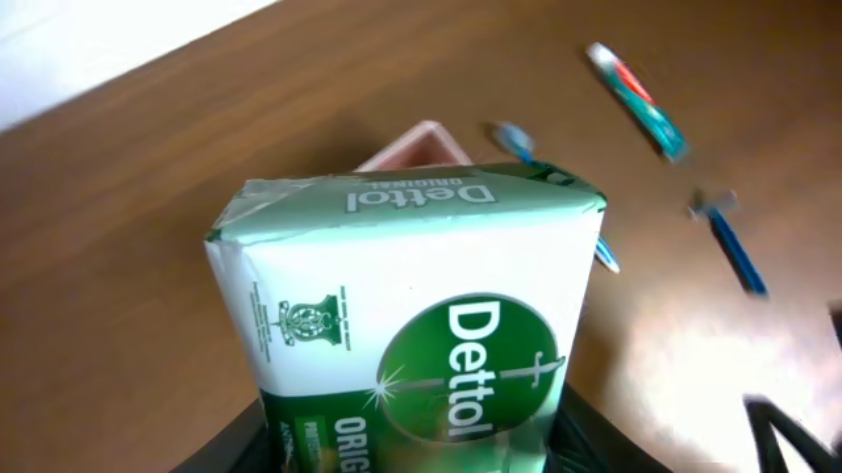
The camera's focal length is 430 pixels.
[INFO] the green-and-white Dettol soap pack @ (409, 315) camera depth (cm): 6.1
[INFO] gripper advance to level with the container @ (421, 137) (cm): 29.8
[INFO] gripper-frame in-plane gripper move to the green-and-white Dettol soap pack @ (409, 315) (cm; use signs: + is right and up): -0.1, 3.6
